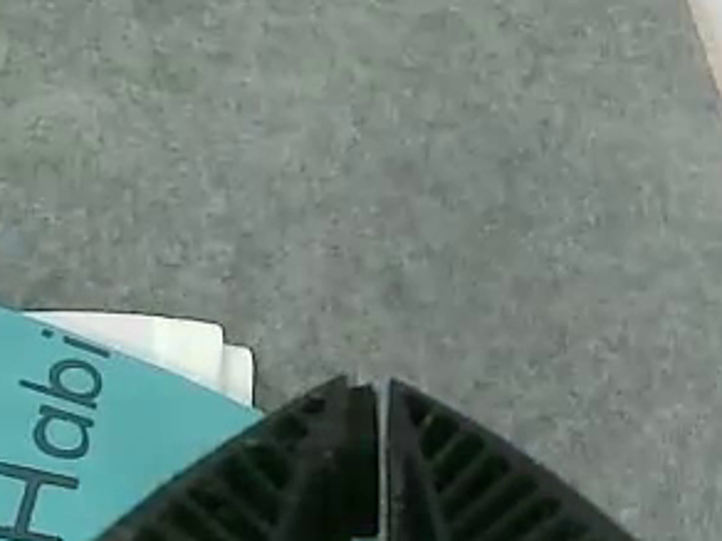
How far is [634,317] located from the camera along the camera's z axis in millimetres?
383

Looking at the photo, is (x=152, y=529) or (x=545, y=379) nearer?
(x=152, y=529)

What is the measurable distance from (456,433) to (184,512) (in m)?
0.031

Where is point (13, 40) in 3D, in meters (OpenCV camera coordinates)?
(-0.103, -0.069, 0.349)

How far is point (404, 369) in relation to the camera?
34.6 cm

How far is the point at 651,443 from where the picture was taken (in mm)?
365

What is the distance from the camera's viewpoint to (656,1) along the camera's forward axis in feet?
1.469

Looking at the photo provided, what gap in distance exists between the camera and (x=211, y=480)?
11.4 cm

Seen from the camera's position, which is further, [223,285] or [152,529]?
[223,285]

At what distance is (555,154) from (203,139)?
12.6 cm

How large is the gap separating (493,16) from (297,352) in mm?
159

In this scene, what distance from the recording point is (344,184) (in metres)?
0.366

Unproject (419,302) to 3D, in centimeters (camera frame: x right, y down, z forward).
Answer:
(1.9, 1.0, 35.7)

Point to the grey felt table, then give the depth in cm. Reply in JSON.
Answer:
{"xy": [288, 6], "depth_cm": 38.7}

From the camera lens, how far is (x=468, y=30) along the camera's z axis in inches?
16.09

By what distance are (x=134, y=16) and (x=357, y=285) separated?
112 millimetres

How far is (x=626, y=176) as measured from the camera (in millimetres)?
407
